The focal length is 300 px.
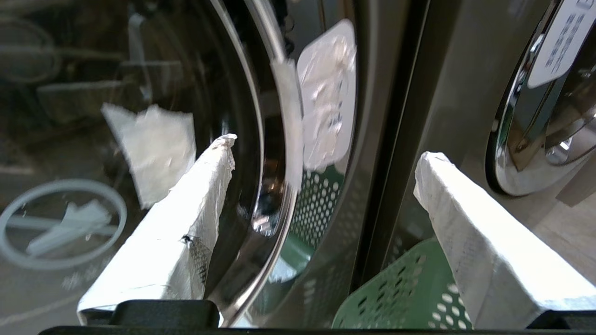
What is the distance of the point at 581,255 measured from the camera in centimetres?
78.5

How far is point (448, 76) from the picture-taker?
0.27m

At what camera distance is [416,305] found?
501 mm

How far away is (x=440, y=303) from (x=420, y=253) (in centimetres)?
10.2

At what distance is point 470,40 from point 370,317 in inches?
16.03

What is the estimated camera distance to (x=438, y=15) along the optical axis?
0.23 meters

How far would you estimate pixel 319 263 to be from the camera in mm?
359

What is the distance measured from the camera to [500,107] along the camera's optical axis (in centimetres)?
29.9

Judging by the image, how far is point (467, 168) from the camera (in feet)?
1.17

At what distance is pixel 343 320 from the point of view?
403 mm

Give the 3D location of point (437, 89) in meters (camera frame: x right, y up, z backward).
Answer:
(0.127, 0.075, -0.275)

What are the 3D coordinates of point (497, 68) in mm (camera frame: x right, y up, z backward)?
(179, 93, -269)

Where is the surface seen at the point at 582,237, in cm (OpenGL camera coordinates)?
(78.1, -18.3, -82.5)

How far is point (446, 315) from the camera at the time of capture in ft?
1.54
